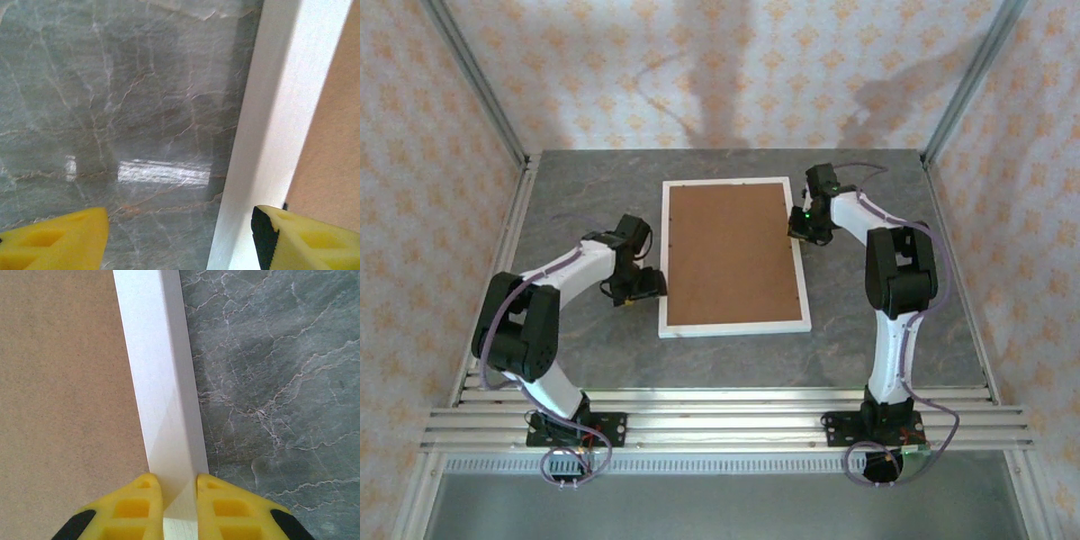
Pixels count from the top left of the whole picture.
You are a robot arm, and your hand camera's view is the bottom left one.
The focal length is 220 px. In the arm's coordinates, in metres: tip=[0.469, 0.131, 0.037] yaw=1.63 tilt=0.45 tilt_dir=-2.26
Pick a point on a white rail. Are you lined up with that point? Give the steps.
White rail: pixel (160, 371)
Spot straight below the gripper: (183, 486)
Error right in the image ≈ -0.006 m
Error up in the image ≈ 0.048 m
Image right, in the arm's axes = (cos(yaw), sin(yaw)) = (cos(1.63), sin(1.63)) = (-0.059, 0.998)
Image up, in the arm's axes = (-sin(yaw), cos(yaw)) = (-0.998, -0.059)
Move = error right × image right + error up × image up = -0.006 × (-0.059, 0.998) + 0.048 × (-0.998, -0.059) = (-0.048, -0.009) m
Target = tip + move = (0.469, 0.131) + (-0.048, -0.009) = (0.421, 0.122) m
Length of the move = √((-0.048)² + (-0.009)²) = 0.049 m
Lined up (within 0.02 m)? 0.049 ≥ 0.02, so no
